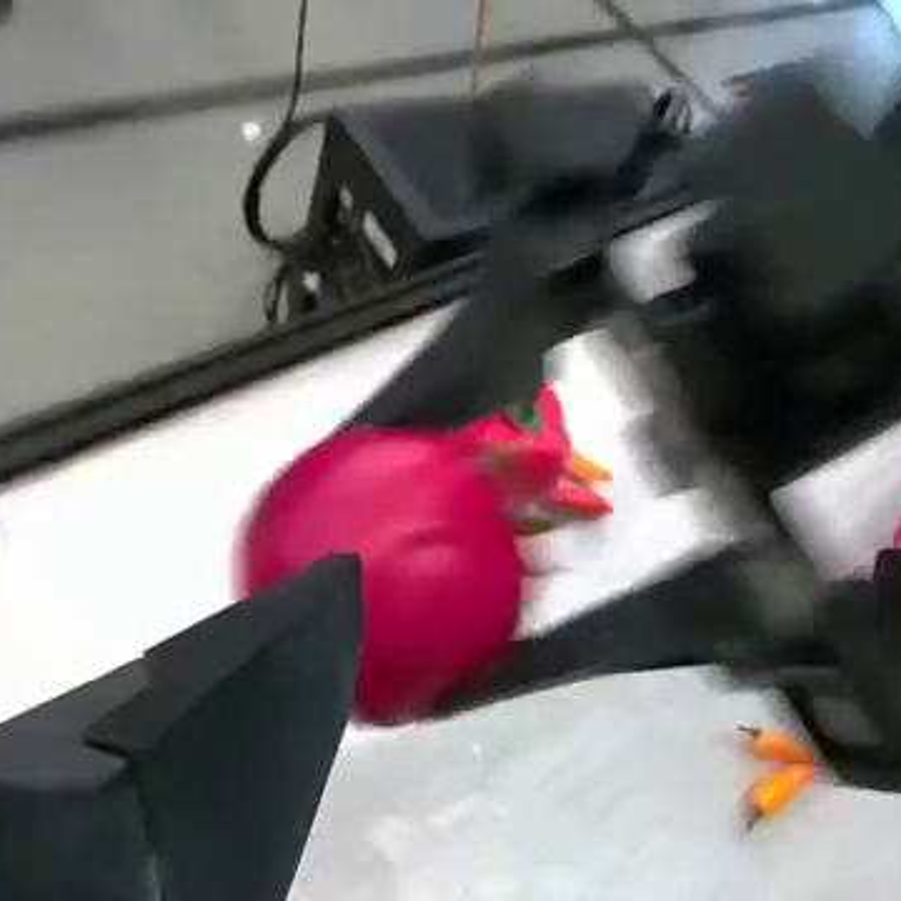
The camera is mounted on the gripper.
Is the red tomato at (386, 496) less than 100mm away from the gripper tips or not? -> yes
